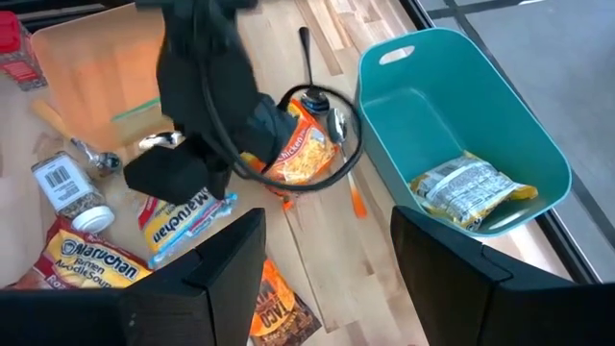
Input: With depth held fixed, what translation aligns the gripper with the brown food packet @ 284,321 (cm)? A rough figure will do. Number only. Use signs: + is right and down.
Output: (-4, +25)
Input: What direction, left or right, puts the gripper in line with the spice packet @ 462,188?
Output: right
